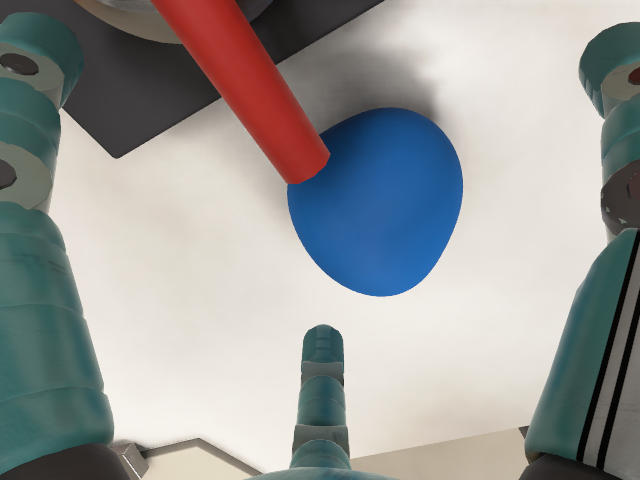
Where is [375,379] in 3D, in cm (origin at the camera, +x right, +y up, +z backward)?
(4.4, -11.1, -33.4)

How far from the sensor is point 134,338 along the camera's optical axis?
302mm

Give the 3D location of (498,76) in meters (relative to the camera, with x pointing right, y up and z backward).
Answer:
(0.072, 0.066, -0.169)

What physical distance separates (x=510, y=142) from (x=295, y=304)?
0.157 meters

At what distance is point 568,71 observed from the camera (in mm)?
167

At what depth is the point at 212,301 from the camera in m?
0.271

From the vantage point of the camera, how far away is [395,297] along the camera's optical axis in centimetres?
26.5

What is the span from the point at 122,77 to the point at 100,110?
0.016 meters

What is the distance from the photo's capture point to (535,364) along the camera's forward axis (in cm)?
31.4

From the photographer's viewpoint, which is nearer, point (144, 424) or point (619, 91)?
point (619, 91)

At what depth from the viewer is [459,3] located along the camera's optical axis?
5.98 inches

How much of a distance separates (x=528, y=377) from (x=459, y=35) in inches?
10.76

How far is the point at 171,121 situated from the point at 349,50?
7.3cm

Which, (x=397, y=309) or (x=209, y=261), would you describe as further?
(x=397, y=309)

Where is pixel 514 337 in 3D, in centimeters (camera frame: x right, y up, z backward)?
(13.5, -6.8, -29.1)

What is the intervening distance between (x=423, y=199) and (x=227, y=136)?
0.097 metres

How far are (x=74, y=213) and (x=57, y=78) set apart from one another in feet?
0.507

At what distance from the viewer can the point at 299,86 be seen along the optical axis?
0.571 feet

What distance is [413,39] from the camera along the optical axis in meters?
0.161

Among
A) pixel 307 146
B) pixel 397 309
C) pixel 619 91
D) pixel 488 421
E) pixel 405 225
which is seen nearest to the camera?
pixel 619 91

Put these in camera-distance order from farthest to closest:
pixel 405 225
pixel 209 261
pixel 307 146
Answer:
1. pixel 209 261
2. pixel 405 225
3. pixel 307 146

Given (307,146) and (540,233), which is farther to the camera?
(540,233)

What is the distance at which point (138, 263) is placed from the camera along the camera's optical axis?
0.816 ft
